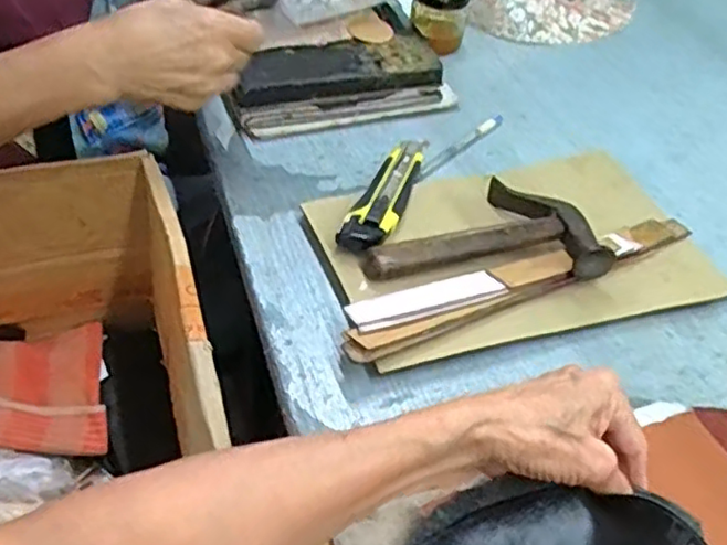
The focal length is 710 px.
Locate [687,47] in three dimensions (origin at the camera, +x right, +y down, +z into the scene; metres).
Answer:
(0.390, -0.270, 0.855)

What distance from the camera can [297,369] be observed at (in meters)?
0.47

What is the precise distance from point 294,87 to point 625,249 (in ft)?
1.07

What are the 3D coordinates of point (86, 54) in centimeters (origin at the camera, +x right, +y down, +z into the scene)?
(-19.3, -15.2, 49.7)

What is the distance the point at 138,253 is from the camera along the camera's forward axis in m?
0.65

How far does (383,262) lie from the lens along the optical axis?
505 millimetres

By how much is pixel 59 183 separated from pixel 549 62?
536 mm

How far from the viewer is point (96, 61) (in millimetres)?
503

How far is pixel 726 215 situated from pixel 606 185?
0.385 feet

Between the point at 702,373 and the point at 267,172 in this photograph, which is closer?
the point at 702,373

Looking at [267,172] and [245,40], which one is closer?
[245,40]

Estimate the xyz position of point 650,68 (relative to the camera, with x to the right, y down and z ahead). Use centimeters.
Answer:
(32.6, -23.2, 80.8)

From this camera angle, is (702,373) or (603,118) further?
(603,118)

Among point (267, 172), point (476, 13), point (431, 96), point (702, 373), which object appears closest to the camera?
point (702, 373)

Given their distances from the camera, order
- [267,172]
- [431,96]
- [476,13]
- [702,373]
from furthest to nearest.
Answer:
[476,13] → [431,96] → [267,172] → [702,373]

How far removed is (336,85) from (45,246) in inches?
11.73

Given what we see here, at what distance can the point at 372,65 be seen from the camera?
67.6 cm

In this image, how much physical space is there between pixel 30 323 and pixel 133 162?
21.0 cm

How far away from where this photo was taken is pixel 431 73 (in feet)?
2.26

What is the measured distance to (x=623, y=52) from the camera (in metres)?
0.83

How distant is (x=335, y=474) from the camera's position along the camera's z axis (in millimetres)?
291

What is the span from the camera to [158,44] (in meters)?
0.52

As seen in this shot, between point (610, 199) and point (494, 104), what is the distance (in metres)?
0.18
